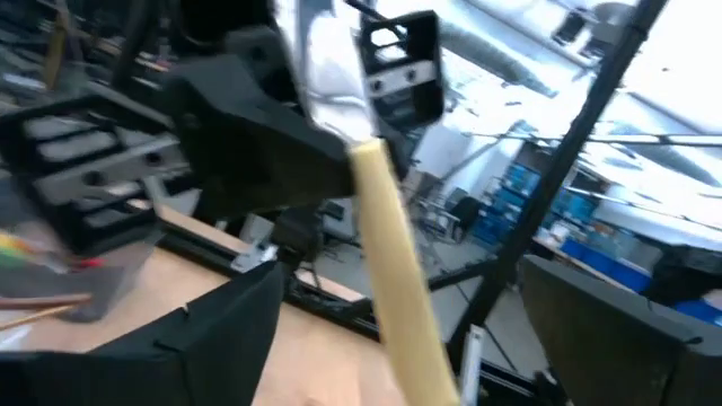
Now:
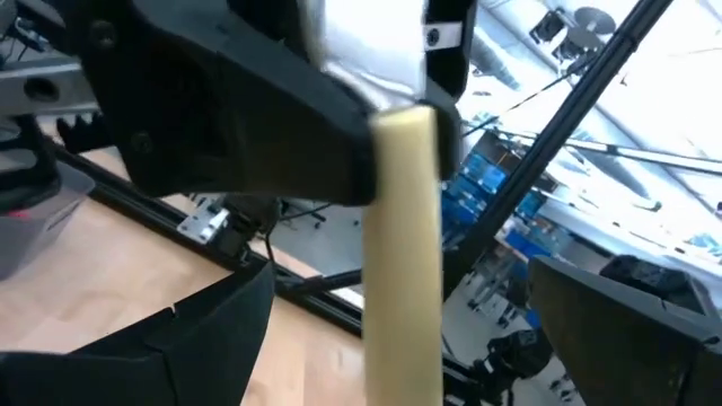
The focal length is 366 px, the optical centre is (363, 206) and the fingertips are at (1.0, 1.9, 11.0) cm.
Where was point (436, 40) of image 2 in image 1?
[413, 77]
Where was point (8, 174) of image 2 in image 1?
[122, 221]
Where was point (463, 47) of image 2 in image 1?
[436, 75]
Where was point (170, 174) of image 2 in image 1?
[234, 201]
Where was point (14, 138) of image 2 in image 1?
[134, 192]
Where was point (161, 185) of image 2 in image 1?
[228, 210]
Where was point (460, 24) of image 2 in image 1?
[430, 62]
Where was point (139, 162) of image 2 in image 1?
[212, 198]
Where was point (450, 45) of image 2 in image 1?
[426, 80]
